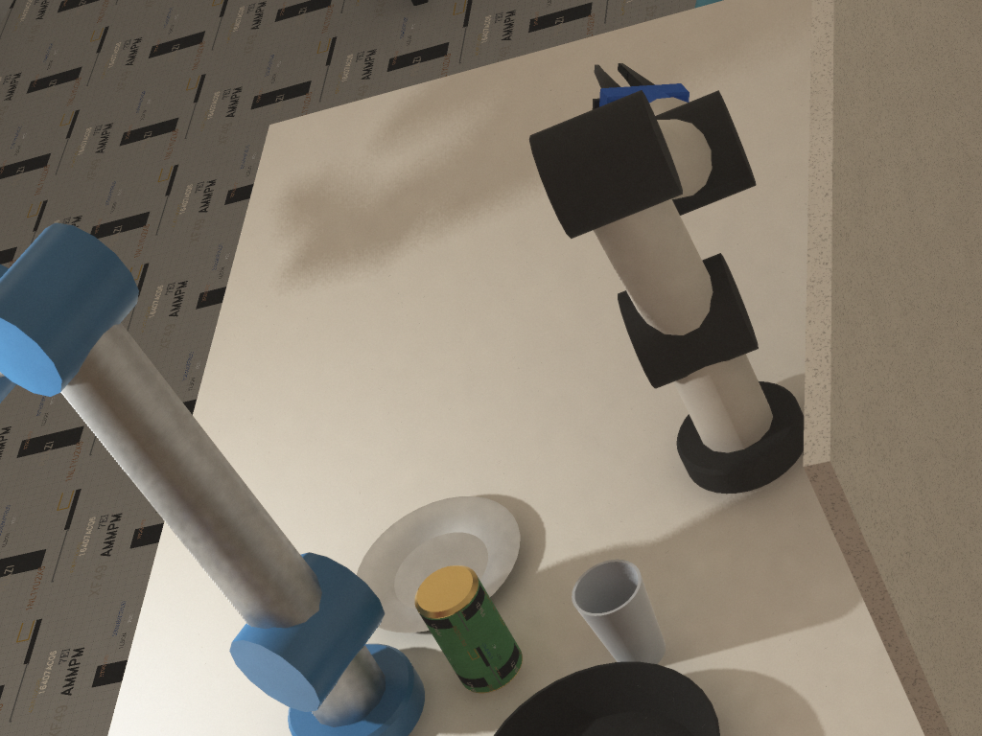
- point-to-point distance the surface at (795, 455)–the can near (468, 629): 0.4 m
- farthest of the cup near (619, 611) and the surface at (635, 383): The surface at (635, 383)
- the surface at (355, 590) z distance from camera: 2.5 m
- the can near (468, 629) depth: 2.5 m
- the cup near (619, 611) distance from the plate near (436, 546): 0.4 m
